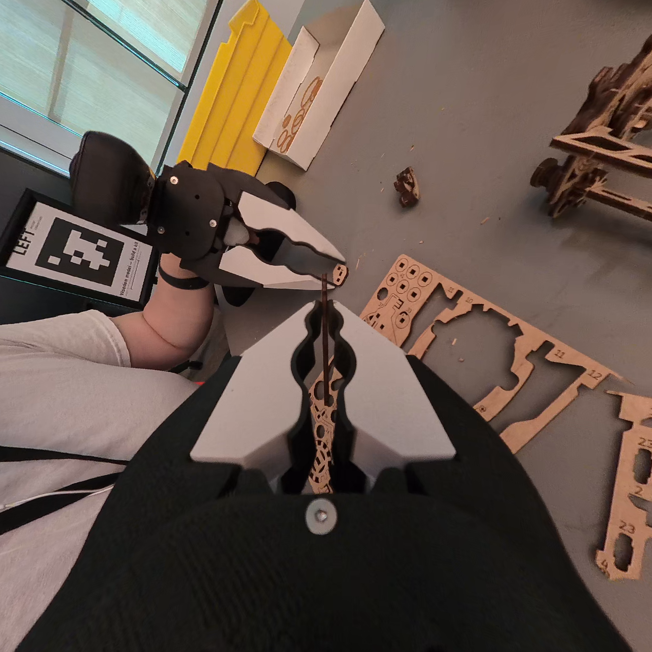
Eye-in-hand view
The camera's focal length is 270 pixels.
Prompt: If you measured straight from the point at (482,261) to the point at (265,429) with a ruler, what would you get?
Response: 157 millimeters.

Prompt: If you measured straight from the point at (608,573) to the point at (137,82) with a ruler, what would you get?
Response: 3129 millimeters.

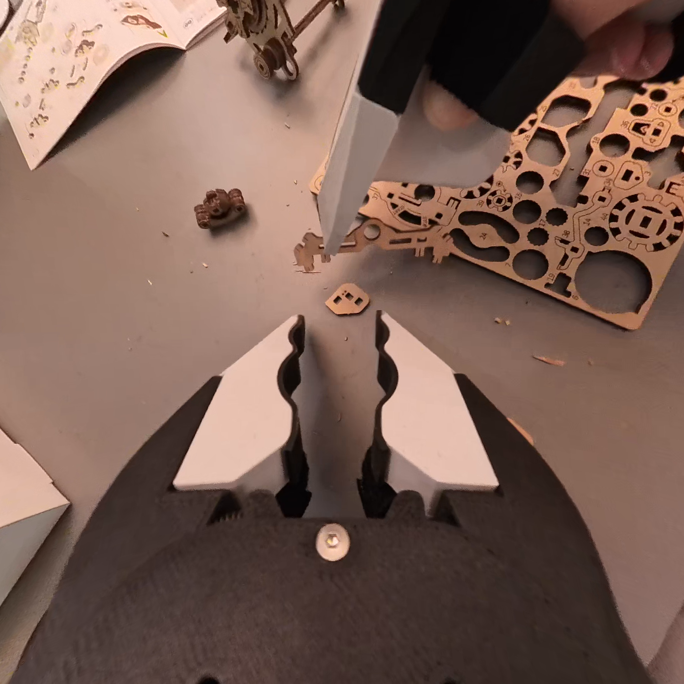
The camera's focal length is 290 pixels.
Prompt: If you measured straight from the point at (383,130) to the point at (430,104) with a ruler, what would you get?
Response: 16 millimeters.

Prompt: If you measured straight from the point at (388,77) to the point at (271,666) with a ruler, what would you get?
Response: 121 millimeters.

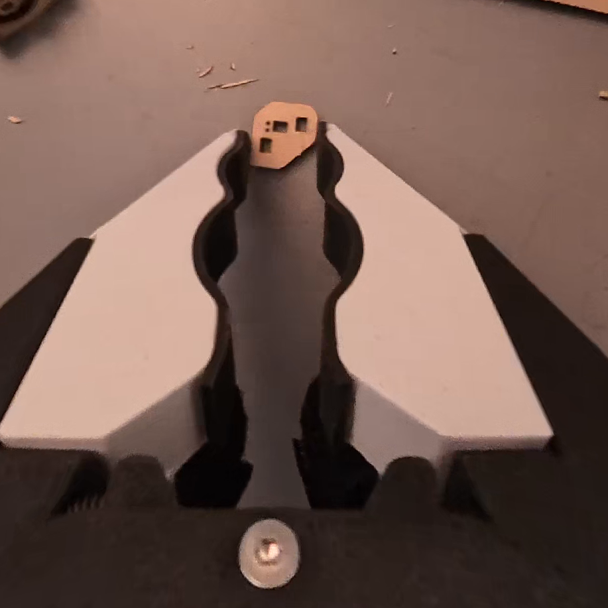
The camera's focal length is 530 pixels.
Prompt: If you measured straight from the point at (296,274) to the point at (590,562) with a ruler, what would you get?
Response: 108 millimeters.

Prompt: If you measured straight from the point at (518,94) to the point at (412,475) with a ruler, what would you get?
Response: 121 millimeters.

